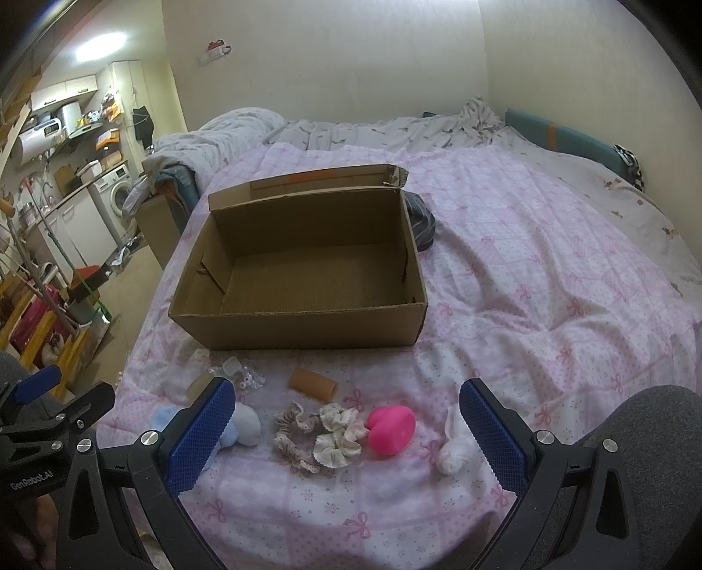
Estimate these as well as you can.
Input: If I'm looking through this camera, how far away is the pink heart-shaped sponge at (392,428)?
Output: 20.5 centimetres.
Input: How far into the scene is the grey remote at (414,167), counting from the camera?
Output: Not found.
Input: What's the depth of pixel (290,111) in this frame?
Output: 137.8 centimetres.
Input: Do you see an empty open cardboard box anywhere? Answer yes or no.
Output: Yes.
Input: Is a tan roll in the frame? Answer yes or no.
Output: Yes.
